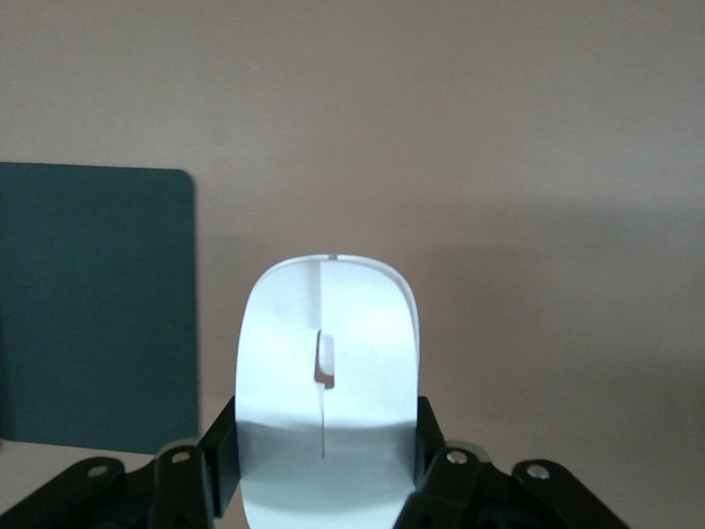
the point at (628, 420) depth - 29 centimeters
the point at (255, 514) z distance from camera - 14 centimeters
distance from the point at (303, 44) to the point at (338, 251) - 13 centimeters
